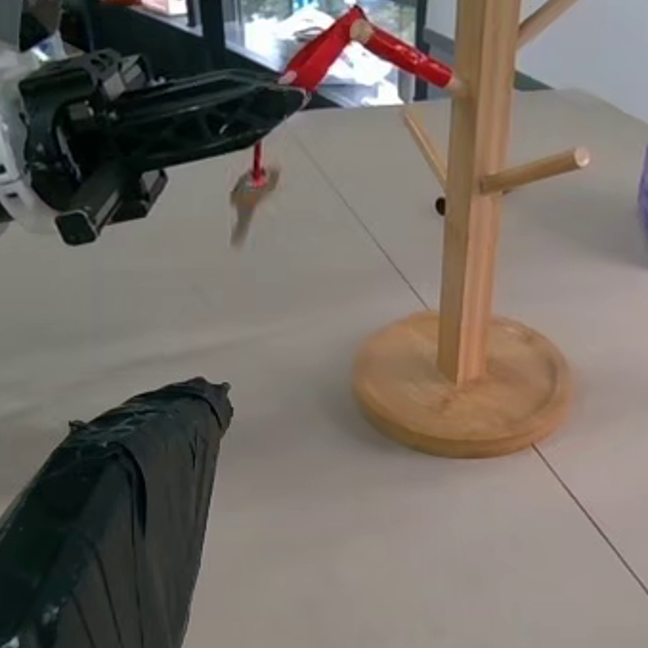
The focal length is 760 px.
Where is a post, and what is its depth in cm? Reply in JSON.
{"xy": [467, 218], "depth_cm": 35.2}
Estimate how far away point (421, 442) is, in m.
0.386
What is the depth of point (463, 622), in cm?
30.8
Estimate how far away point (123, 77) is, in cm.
30.9
